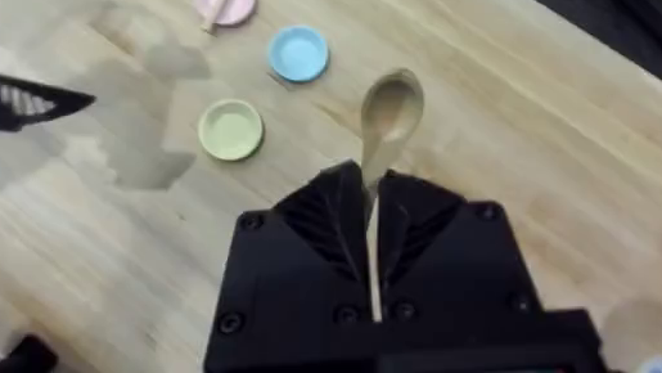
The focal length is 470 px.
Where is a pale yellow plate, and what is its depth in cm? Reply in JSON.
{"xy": [230, 127], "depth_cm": 60.7}
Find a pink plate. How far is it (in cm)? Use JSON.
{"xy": [239, 5], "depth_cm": 64.4}
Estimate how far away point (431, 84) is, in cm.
64.1
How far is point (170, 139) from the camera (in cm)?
60.3
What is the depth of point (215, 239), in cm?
57.5
